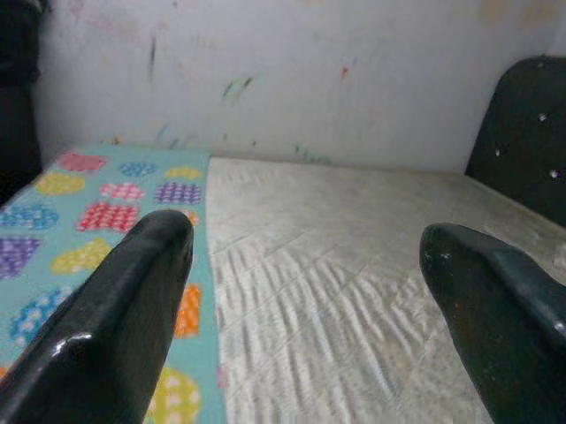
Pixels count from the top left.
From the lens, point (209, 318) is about 61.7 centimeters away.
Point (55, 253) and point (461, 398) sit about 77.5 centimeters from each other.
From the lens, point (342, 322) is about 65.3 centimeters away.
